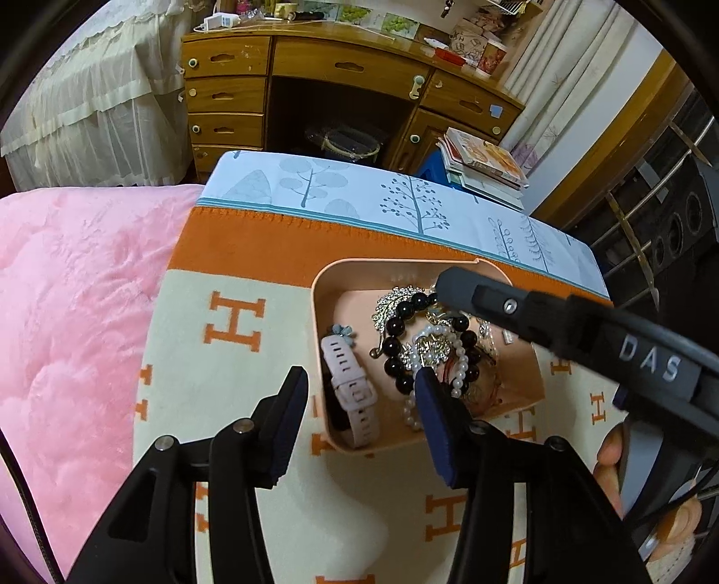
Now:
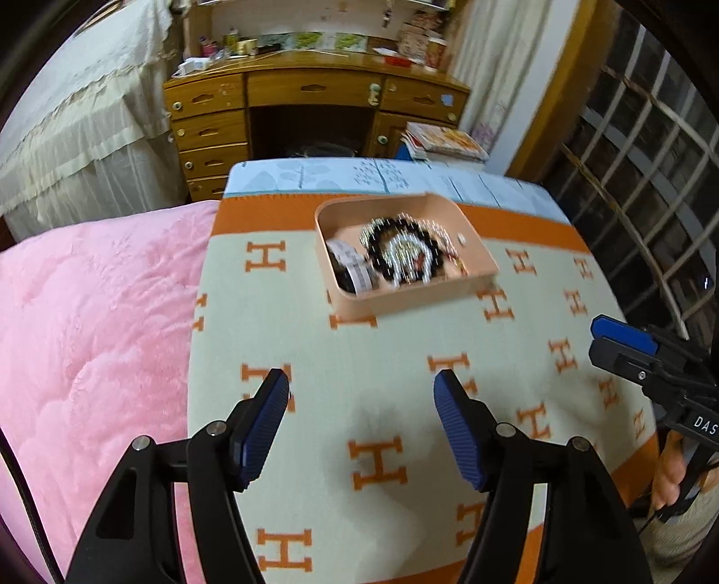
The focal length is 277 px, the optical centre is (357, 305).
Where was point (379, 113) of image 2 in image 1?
[417, 109]
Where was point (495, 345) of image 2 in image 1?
hidden
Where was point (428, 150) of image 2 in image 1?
[467, 164]
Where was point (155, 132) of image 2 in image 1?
[166, 88]
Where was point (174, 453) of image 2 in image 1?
on the gripper
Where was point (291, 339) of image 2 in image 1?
hidden
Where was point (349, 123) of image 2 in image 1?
[381, 112]
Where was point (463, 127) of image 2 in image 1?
[505, 144]
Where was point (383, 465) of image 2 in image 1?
out of view
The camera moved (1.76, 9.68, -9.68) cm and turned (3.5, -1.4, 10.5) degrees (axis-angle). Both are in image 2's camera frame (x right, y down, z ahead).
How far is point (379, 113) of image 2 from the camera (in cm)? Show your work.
In image 1: (417, 109)
Lens distortion: too large to triangulate
Depth by eye ≈ 87.0 cm
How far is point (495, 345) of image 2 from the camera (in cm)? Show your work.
In image 1: hidden, so can't triangulate
Depth by eye ≈ 27.7 cm
